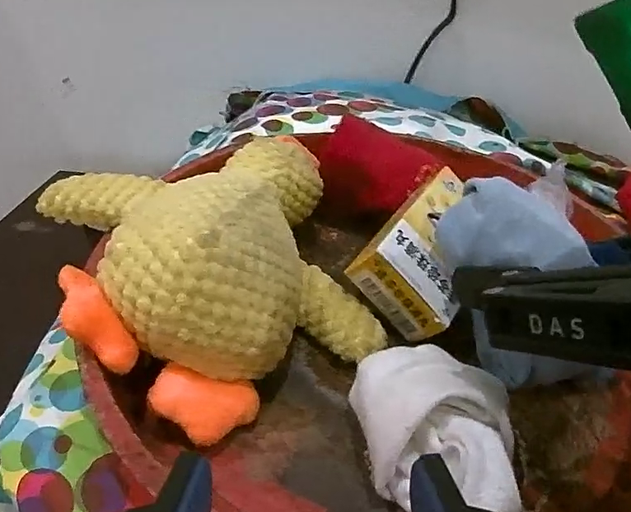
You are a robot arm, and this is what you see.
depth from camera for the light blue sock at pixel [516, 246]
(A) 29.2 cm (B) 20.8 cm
B
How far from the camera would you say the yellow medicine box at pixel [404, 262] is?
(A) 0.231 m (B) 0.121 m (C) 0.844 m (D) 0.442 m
A
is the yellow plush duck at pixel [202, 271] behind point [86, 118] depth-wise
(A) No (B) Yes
A
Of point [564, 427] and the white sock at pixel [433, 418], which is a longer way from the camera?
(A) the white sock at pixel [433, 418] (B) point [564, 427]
B
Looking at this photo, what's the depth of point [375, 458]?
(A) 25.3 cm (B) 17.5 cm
B
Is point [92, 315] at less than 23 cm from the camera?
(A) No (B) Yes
B
